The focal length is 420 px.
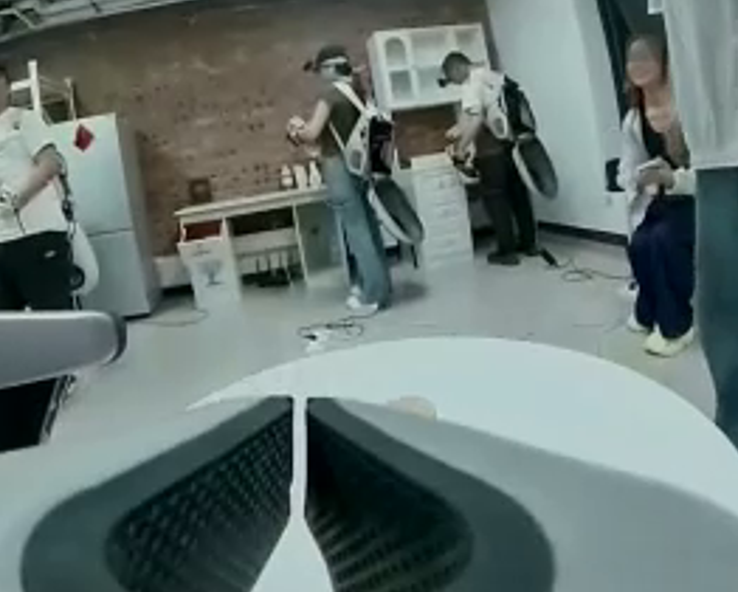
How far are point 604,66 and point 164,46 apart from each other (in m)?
3.436

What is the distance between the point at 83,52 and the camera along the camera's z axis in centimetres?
265.7

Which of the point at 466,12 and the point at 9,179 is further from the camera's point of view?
the point at 466,12

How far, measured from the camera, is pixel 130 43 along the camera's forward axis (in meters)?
2.743

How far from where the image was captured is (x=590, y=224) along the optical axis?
10.021 ft

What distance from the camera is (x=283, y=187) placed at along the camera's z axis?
3.321m

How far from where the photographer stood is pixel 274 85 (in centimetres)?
311.5

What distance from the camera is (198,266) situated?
2.824 meters

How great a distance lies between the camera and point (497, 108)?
2555 millimetres

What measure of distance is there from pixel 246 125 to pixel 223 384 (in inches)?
87.10

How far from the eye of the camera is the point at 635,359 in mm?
1566

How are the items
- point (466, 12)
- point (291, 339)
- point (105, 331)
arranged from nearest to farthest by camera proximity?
point (105, 331)
point (291, 339)
point (466, 12)

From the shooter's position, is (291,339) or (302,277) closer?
(291,339)

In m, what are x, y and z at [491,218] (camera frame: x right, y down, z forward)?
(0.870, -0.522, 2.960)

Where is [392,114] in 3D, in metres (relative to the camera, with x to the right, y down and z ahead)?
(0.229, -1.502, 3.352)

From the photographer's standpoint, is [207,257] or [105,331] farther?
[207,257]

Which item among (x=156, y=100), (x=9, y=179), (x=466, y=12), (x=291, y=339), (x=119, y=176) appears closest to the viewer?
(x=9, y=179)

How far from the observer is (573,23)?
8.297 feet

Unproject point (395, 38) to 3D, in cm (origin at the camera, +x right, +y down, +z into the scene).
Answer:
(26.1, -200.4, 296.6)

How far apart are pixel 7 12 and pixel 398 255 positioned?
3.765 metres

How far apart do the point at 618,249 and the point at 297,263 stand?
7.797 feet

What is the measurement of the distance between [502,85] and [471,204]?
1248 mm

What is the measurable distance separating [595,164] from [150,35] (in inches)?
143.42
